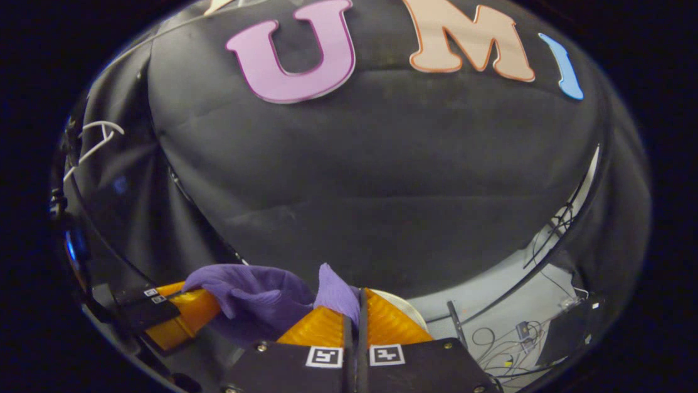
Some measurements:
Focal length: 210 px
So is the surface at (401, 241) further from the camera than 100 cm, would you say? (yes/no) No.
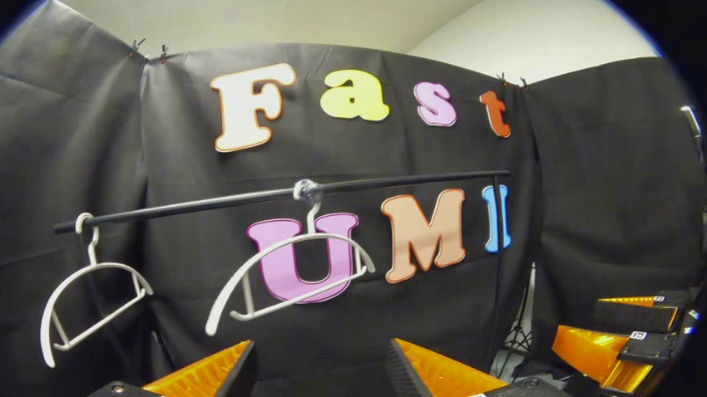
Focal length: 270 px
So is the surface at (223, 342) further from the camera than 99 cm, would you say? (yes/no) No.
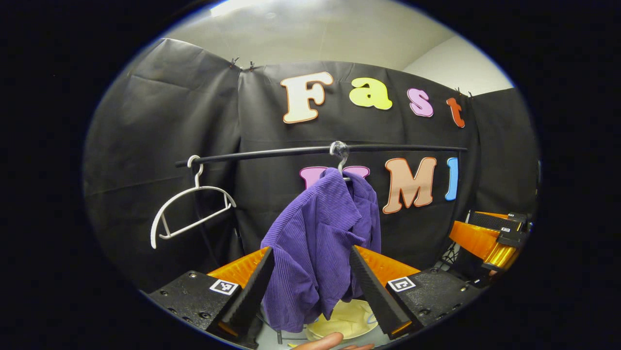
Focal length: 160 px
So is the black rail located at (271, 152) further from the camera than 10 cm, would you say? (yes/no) Yes.
